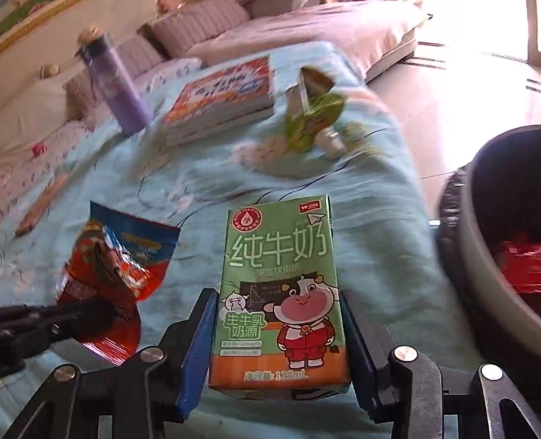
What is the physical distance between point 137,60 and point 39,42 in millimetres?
851

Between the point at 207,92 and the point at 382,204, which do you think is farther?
the point at 207,92

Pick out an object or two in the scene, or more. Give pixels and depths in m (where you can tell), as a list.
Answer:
- green milk carton [279, 289]: 0.105 m
- red wrapper [527, 269]
- trash bin [512, 309]: 0.105 m

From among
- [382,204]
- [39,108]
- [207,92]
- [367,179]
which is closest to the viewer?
[382,204]

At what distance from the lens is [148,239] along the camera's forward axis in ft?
0.55

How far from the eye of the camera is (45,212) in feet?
1.42

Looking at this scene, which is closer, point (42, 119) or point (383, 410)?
point (383, 410)

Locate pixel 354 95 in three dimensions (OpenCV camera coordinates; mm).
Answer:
(100, -148, 335)

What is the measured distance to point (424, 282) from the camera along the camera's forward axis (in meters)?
0.15

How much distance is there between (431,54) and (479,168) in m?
1.99

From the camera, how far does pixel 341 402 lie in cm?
11.9

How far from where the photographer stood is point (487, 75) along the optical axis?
1.26m

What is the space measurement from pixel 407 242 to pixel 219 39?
201.5 cm

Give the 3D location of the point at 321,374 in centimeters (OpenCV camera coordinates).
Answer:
(1.5, 4.6, 8.2)

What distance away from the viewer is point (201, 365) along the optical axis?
0.08 m

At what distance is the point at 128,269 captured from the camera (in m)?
0.16

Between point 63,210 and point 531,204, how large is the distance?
593mm

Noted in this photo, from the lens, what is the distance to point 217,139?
37.0cm
